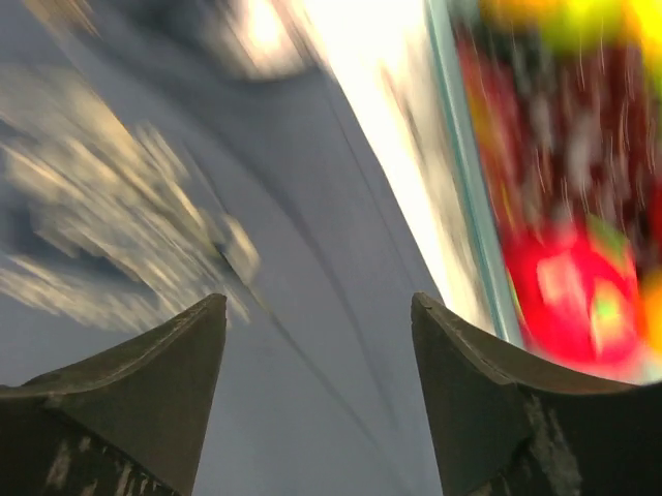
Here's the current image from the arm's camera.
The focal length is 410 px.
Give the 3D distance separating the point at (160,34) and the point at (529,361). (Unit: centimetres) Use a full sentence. The vector from the point at (160,34) to the point at (529,361) has a length of 35.1 cm.
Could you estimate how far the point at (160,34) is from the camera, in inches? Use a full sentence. The camera is separated from the point at (160,34) by 12.5 in.
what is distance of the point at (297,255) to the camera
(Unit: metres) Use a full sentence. The estimated depth of the point at (297,255) from the camera is 0.325 m.
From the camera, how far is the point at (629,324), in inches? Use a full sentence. Along the camera's viewing axis, the point at (629,324) is 10.9 in out.
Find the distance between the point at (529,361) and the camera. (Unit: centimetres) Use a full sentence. The point at (529,361) is at a depth of 8.4 cm.
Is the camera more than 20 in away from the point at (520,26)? no
